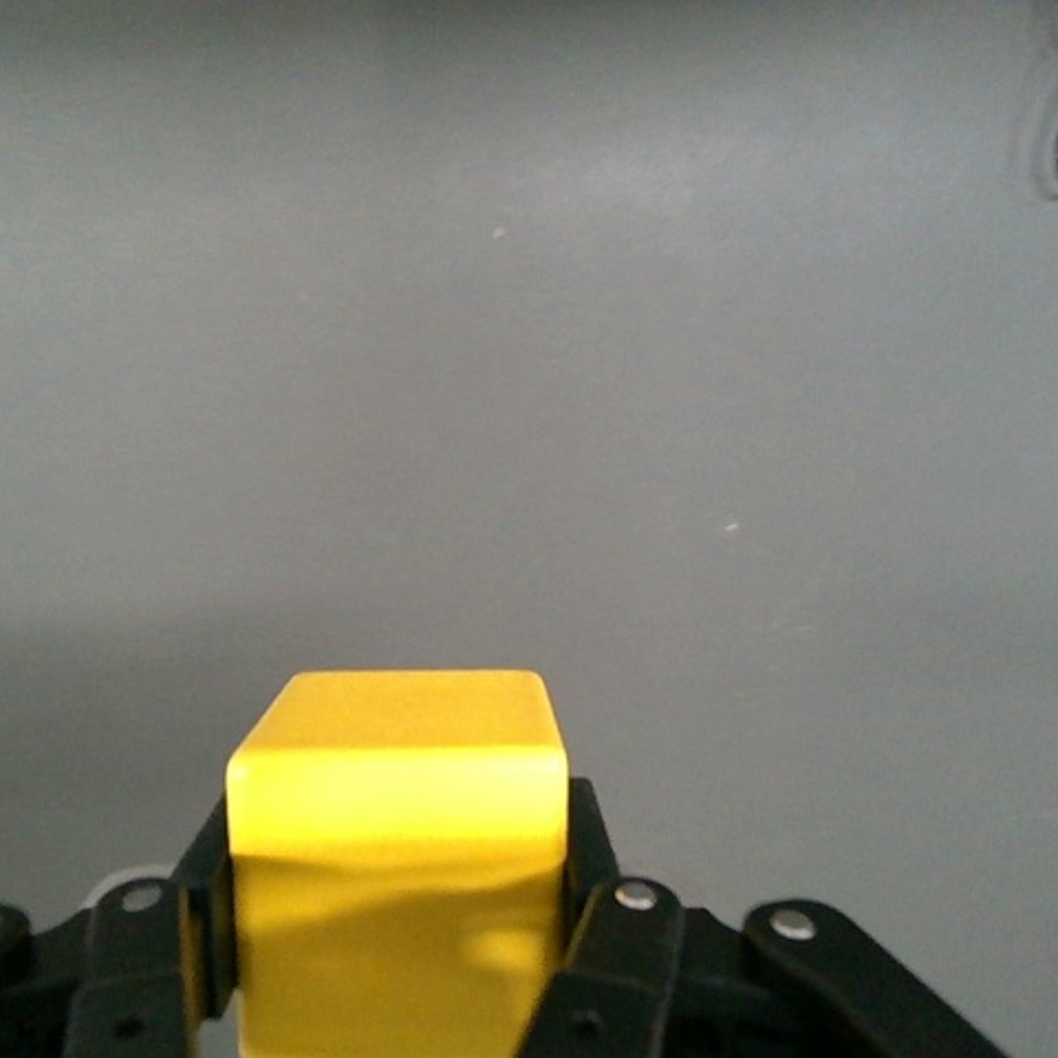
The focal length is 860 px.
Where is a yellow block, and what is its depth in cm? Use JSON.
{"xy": [395, 799], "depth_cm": 11.9}
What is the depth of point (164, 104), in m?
0.490
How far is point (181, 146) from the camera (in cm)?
49.6
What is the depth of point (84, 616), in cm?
56.0
